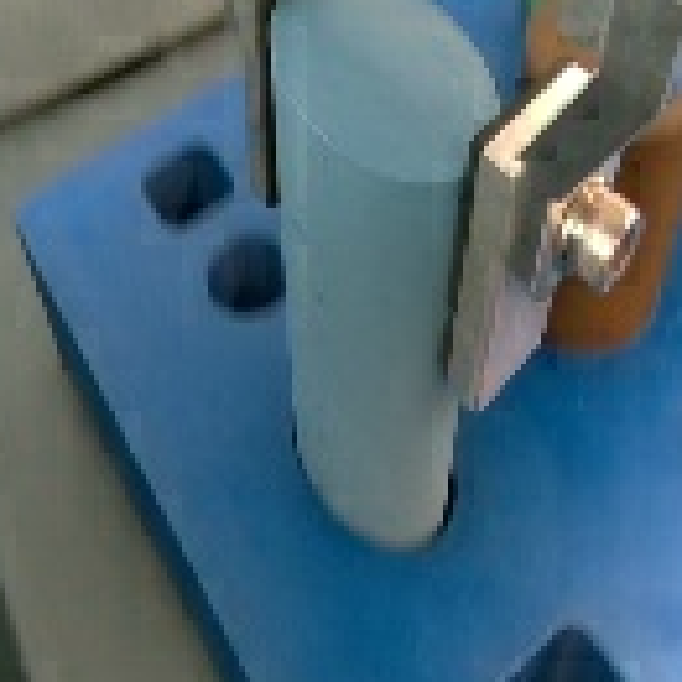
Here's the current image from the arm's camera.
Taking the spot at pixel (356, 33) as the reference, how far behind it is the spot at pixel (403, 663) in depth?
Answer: 0.9 inches
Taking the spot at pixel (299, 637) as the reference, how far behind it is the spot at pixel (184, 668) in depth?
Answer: 1.9 inches
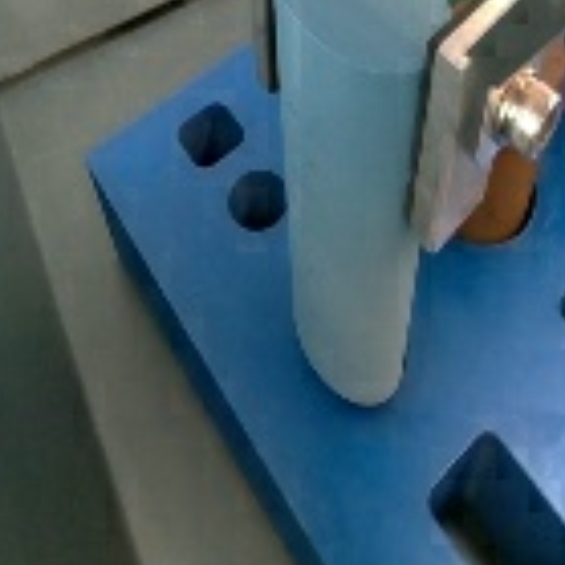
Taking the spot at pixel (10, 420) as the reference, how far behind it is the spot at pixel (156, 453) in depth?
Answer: 1.7 inches
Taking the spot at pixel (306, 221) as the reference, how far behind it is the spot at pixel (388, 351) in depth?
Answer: 1.0 inches
